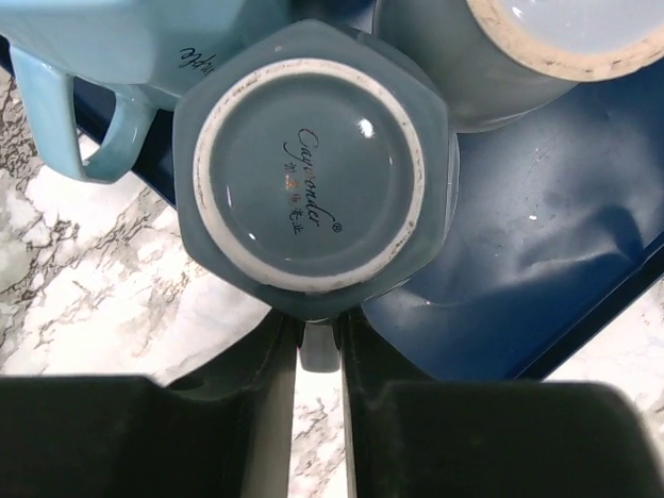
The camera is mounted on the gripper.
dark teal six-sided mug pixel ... (309, 183)
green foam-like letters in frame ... NO
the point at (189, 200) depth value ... 88 mm
